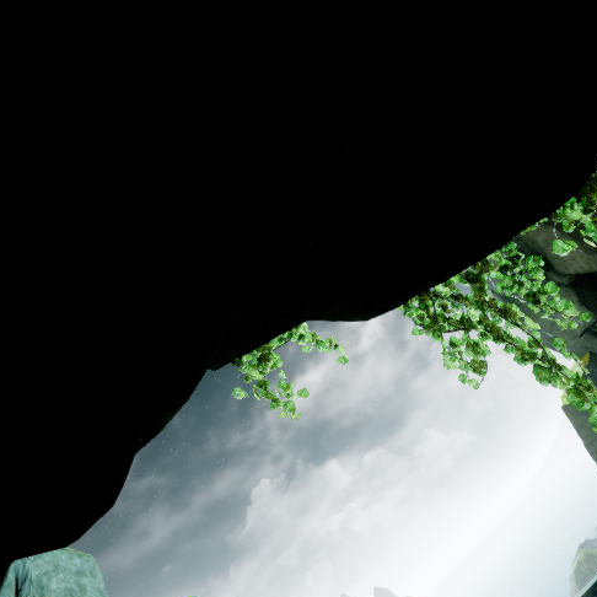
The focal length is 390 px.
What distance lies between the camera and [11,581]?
2340 mm

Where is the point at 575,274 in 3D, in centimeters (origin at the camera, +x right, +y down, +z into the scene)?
(1124, -96, 1561)

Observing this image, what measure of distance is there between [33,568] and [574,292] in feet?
62.1

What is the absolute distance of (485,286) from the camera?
15.2 feet

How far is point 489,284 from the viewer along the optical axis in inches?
769

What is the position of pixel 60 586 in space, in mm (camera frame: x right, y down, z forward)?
(-1768, 2150, 2970)

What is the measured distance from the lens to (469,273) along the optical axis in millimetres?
4801

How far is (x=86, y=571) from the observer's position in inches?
132

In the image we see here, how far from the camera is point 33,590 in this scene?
2.68 m

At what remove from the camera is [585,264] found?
14.6m

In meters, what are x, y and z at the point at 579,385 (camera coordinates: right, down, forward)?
(2.84, 0.88, 3.89)

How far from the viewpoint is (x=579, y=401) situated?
381cm

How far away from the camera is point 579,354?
18163 millimetres
